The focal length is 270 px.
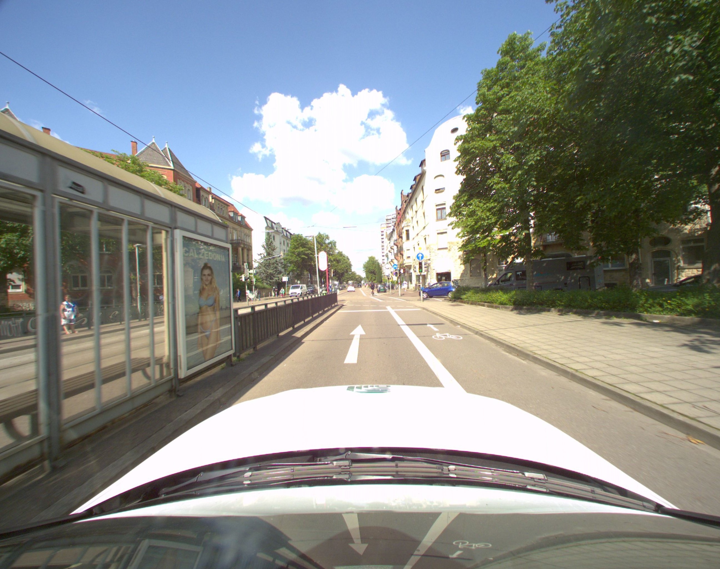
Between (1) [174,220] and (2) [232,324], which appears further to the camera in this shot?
(2) [232,324]

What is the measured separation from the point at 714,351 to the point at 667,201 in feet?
30.7

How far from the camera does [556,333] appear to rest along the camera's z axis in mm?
6727

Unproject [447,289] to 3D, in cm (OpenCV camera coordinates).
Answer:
(724, 62, 2360)

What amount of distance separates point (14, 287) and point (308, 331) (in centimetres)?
662

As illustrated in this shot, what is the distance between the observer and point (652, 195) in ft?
33.0

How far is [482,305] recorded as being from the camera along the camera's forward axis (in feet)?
44.3

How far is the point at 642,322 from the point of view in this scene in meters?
7.10

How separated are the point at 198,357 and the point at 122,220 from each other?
1.91 metres

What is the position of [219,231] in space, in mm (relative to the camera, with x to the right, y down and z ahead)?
(-2391, -840, 4409)

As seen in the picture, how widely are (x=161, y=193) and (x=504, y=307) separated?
1200 centimetres

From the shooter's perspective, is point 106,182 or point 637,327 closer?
point 106,182

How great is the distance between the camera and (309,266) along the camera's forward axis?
2678 inches

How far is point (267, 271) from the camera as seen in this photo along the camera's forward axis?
49.7 meters

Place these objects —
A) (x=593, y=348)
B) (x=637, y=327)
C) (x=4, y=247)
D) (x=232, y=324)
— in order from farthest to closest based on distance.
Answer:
(x=637, y=327), (x=593, y=348), (x=232, y=324), (x=4, y=247)

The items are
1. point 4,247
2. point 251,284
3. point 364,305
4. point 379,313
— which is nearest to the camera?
point 4,247

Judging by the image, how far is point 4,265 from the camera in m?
1.84

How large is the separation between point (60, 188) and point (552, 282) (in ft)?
64.6

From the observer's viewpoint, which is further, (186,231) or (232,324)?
(232,324)

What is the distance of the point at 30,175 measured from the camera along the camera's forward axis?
6.47 feet

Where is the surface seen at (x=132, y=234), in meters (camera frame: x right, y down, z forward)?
(-2.44, -0.51, 2.83)

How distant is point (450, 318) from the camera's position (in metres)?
10.7

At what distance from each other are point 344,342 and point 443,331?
322 cm
